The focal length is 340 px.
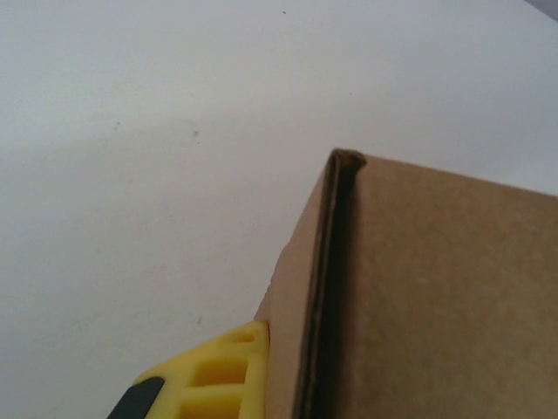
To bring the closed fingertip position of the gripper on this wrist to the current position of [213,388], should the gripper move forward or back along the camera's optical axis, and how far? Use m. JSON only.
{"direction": "back", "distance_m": 0.033}

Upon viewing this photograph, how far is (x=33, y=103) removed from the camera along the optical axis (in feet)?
0.550

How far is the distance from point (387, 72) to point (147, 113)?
184 millimetres

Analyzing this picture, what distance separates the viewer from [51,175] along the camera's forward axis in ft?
0.481

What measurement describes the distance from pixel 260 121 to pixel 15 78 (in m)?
0.129

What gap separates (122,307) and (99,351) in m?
0.016

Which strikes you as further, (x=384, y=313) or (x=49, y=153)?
(x=49, y=153)

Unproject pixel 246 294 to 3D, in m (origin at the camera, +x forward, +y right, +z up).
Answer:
(0.135, -0.012, -0.033)

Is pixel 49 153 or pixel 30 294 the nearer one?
pixel 30 294

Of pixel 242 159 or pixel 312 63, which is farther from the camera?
pixel 312 63

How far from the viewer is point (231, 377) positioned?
0.073m

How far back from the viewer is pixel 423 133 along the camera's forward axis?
0.742 feet

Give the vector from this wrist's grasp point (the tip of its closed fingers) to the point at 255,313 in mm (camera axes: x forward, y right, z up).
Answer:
(37, -10, -5)

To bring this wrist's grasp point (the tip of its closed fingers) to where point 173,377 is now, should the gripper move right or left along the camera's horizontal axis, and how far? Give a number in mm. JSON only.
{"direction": "left", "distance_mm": 21}

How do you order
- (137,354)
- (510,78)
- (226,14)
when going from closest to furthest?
(137,354) → (226,14) → (510,78)

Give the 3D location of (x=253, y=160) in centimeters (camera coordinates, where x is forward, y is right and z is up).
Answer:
(17.8, -1.2, 2.6)

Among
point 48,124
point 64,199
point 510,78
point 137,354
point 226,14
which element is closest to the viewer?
point 137,354

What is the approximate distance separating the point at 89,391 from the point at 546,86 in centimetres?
41.3

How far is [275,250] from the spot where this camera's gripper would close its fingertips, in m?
0.059

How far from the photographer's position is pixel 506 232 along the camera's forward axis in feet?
0.201

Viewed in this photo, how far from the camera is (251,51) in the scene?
240 millimetres

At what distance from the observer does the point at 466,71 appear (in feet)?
0.978

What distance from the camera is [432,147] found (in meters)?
0.219

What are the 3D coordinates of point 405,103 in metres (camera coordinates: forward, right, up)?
(0.244, 0.093, 0.076)

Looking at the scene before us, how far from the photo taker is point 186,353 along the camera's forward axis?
0.073 m

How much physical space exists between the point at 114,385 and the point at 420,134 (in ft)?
0.707

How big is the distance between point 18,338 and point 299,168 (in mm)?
135
